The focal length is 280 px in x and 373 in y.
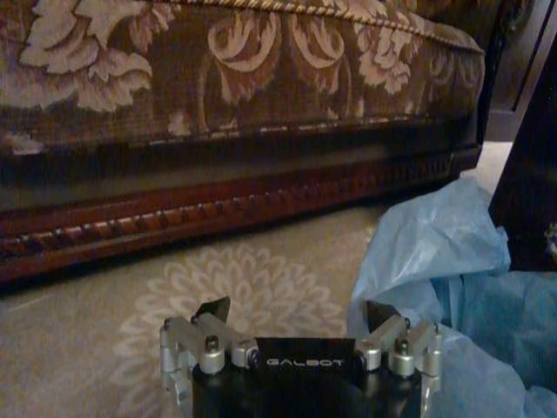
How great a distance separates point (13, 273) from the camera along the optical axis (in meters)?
0.46

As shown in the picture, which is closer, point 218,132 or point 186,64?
point 186,64

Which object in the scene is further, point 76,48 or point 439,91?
point 439,91

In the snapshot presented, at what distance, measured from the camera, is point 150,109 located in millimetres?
415

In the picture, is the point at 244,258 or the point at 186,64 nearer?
the point at 186,64

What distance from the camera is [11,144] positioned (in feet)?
1.16

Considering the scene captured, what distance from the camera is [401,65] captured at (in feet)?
2.25

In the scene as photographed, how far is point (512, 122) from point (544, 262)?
2249 mm

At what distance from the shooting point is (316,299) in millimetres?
650

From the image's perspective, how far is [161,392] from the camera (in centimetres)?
44.4

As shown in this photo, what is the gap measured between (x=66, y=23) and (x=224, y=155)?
30.4cm

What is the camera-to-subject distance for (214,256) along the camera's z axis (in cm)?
70.5

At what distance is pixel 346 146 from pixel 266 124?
1.107 feet

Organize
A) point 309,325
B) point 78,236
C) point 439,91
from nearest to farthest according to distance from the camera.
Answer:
point 78,236 < point 309,325 < point 439,91

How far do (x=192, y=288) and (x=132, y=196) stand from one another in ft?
0.63

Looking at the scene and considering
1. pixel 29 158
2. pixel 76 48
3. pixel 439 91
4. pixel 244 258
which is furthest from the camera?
pixel 439 91

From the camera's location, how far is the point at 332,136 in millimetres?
747

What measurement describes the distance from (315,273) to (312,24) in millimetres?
425

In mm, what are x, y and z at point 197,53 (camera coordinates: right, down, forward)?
(-131, -182, 432)

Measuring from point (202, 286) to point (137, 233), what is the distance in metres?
0.16

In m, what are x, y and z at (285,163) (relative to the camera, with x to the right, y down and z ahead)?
(0.005, -0.091, 0.696)

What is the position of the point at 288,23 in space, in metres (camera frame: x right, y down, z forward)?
(0.010, -0.253, 0.504)

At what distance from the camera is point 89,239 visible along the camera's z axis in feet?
1.65
